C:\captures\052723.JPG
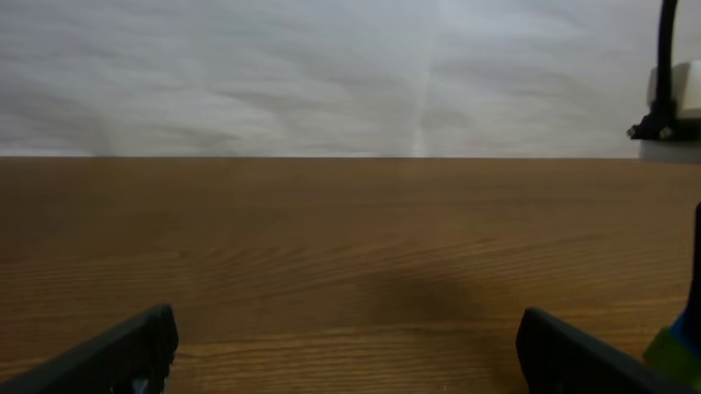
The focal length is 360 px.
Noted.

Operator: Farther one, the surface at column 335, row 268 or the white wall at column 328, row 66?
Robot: The white wall at column 328, row 66.
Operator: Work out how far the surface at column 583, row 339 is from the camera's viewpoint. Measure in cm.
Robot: Around 7.4 cm.
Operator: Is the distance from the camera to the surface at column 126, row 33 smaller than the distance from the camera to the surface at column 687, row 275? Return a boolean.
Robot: False
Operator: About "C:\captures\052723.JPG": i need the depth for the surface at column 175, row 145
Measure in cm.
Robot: Around 60.4 cm.
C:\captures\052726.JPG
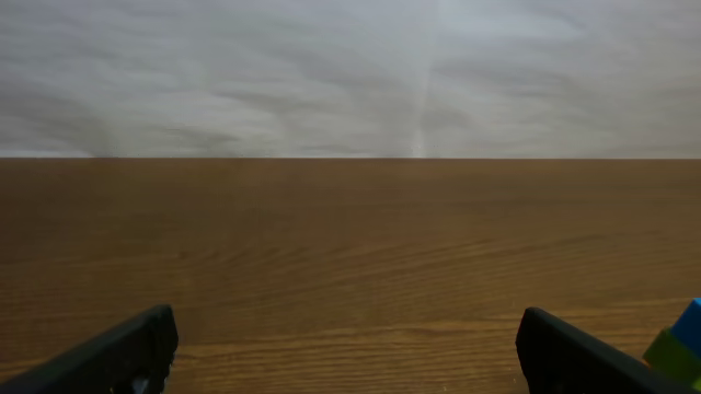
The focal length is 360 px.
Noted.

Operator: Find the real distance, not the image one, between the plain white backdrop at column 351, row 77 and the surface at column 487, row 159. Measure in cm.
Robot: Around 33.0 cm.
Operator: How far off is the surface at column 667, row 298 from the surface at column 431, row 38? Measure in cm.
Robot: Around 47.0 cm.
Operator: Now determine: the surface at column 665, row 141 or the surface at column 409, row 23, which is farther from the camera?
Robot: The surface at column 665, row 141.
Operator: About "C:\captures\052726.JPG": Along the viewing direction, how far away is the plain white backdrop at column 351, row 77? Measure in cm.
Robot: Around 59.5 cm.
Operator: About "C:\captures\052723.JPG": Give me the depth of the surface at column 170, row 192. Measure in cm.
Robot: Around 50.7 cm.
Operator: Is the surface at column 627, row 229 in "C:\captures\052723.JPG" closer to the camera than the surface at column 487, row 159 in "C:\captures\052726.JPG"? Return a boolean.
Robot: True
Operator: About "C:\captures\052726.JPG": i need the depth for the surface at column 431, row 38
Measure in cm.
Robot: Around 58.2 cm.
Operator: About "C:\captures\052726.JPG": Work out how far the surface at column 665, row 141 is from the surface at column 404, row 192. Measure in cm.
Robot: Around 65.2 cm.
